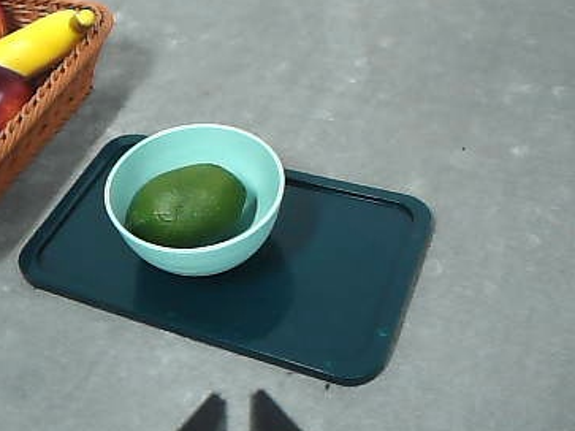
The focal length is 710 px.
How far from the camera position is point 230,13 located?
2.389 feet

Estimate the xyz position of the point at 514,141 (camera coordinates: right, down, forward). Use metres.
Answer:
(0.177, -0.057, 0.581)

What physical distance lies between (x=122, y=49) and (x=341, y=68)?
212 millimetres

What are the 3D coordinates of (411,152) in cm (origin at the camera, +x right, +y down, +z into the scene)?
(9.7, -4.9, 57.6)

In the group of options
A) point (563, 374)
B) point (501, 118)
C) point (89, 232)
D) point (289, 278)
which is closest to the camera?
point (563, 374)

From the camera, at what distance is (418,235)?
507mm

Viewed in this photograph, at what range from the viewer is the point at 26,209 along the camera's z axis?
543 mm

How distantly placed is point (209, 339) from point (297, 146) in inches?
7.84

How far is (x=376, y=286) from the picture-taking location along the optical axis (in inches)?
18.92

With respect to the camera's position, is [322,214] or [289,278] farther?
[322,214]

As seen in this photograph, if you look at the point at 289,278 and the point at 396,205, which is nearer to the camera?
the point at 289,278

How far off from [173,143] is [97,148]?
121 mm

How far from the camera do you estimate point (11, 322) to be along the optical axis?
1.544 feet

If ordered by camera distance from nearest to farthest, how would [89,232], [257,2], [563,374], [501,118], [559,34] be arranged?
[563,374] → [89,232] → [501,118] → [559,34] → [257,2]

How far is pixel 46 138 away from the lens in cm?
58.4

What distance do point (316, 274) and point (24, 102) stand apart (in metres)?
0.268

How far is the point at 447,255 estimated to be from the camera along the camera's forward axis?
1.651ft

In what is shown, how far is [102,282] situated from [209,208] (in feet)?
0.313

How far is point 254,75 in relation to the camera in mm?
656

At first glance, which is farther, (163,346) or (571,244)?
(571,244)

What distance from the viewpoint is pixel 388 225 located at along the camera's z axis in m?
0.518

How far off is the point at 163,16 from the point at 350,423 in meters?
0.478

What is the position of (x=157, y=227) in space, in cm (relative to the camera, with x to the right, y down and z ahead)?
(-8.5, 0.8, 46.2)
